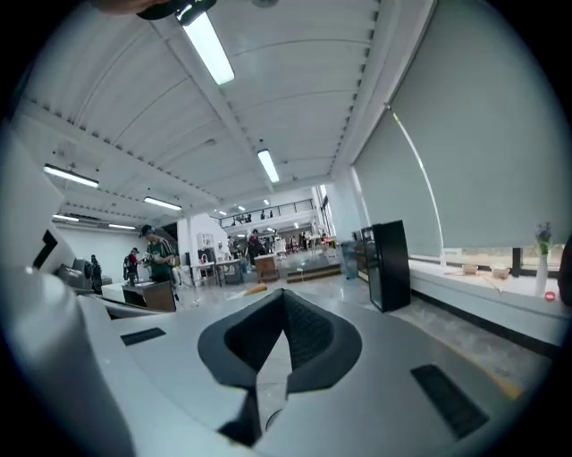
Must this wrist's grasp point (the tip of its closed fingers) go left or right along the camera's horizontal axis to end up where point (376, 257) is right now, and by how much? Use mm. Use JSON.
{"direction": "right", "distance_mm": 1035}

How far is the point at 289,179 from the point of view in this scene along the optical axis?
12.793 feet

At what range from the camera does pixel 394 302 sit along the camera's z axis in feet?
3.901

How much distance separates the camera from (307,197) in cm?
531.5

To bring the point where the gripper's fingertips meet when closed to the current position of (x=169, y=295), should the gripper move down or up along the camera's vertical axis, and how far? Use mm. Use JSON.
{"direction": "down", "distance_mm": 1016}

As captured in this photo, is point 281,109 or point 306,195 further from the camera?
point 306,195

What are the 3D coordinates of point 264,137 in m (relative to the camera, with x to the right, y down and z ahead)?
(-0.371, -1.545, 2.064)

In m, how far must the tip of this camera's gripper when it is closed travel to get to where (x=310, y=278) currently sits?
3.526

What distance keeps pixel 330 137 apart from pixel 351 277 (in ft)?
9.703

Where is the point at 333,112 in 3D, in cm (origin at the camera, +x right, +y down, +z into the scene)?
(76.4, -182.2, 169.5)

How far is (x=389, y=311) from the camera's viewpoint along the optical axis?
1185 millimetres

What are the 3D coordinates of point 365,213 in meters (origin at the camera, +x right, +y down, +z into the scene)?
(1.790, -0.289, 2.784)

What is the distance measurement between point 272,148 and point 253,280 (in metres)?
3.659

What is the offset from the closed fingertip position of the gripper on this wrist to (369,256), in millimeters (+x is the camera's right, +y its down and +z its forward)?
(1068, 328, 1423)

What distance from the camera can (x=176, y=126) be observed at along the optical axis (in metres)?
1.315

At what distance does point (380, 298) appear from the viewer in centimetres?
128.6

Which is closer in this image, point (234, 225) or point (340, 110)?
point (340, 110)

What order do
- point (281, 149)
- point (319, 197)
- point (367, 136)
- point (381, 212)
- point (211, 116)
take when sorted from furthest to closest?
point (319, 197) > point (281, 149) > point (381, 212) > point (367, 136) > point (211, 116)

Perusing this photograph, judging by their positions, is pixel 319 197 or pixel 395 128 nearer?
pixel 395 128

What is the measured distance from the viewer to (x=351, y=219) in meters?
3.255

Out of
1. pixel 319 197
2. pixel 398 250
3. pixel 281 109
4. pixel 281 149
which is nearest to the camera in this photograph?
pixel 398 250

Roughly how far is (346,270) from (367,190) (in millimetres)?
1785

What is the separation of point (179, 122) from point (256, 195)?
2.924 metres

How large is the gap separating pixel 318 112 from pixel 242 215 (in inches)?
182.46

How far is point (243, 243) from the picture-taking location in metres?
5.490

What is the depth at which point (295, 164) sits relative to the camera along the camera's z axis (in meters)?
3.158

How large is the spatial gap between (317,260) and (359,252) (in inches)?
75.89
